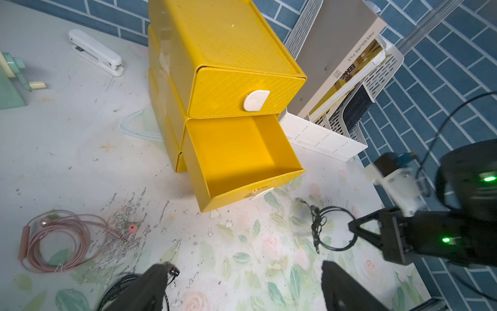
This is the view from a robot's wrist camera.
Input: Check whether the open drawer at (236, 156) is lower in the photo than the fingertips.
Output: no
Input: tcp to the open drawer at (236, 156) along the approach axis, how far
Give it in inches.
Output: about 9.2 inches
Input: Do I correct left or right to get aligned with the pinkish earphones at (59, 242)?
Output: left
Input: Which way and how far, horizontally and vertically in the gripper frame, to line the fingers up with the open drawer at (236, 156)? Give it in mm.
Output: 11 millimeters left, then 43 millimeters down
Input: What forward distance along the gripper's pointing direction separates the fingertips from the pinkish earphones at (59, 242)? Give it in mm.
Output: about 106 millimeters
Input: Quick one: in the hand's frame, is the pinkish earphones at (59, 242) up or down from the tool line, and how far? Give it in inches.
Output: 4.1 inches down
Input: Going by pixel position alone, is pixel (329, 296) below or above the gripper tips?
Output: below
